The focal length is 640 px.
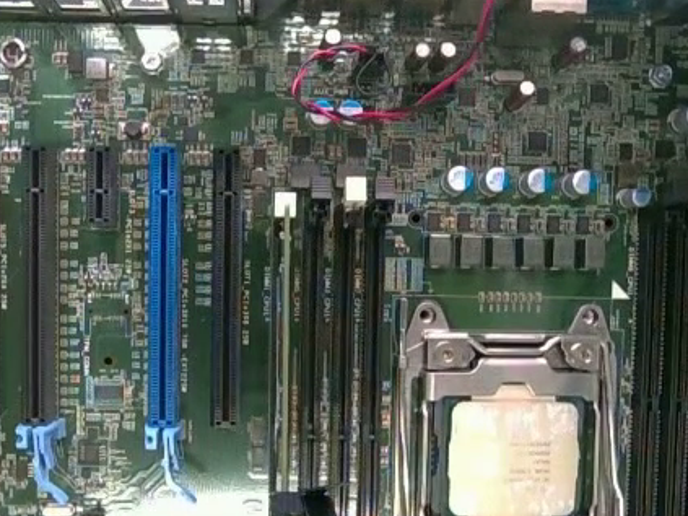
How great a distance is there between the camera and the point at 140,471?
20.6cm

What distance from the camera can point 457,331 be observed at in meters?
0.221

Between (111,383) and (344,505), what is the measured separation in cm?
8.9

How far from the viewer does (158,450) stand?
20.7cm

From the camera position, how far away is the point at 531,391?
21.8cm

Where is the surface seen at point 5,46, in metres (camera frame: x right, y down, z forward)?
(-0.111, -0.070, 0.205)

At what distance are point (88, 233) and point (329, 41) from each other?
100 millimetres

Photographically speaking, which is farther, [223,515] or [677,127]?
[677,127]

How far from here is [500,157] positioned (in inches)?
8.93

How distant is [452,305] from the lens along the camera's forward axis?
0.222m

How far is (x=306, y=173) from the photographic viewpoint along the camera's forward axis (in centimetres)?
21.1

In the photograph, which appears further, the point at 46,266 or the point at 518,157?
the point at 518,157

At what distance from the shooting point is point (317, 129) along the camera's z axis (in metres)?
0.219

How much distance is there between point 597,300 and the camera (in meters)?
0.229

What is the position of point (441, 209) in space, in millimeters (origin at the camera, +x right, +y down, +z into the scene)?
(32, -16, 223)

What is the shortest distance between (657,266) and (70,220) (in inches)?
7.83

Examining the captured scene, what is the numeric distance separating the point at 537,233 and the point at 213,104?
118 millimetres

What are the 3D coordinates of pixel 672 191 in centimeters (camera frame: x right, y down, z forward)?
(10.3, -2.0, 21.5)

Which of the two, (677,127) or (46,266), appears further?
(677,127)

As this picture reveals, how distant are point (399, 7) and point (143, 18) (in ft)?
0.274

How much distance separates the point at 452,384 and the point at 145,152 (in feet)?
0.421
